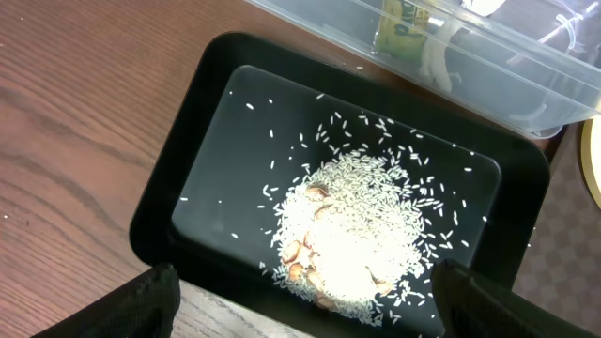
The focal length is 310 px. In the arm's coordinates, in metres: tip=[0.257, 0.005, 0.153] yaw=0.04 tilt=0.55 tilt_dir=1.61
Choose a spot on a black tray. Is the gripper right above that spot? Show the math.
Black tray: pixel (218, 174)
Going straight down, the gripper lands at: (301, 227)
Gap right in the image ≈ -0.071 m
Gap up in the image ≈ 0.045 m
Image right, in the arm's axes = (cos(yaw), sin(yaw)) = (cos(0.04), sin(0.04)) = (0.999, 0.040)
Image up, in the arm's axes = (-sin(yaw), cos(yaw)) = (-0.040, 0.999)
Move = gap right × image right + gap up × image up = -0.071 × (0.999, 0.040) + 0.045 × (-0.040, 0.999) = (-0.073, 0.042) m
New position = tip + move = (0.257, 0.005) + (-0.073, 0.042) = (0.184, 0.047) m
Length of the move = √((-0.073)² + 0.042²) = 0.084 m
Lined up (within 0.02 m)? 0.084 ≥ 0.02, so no
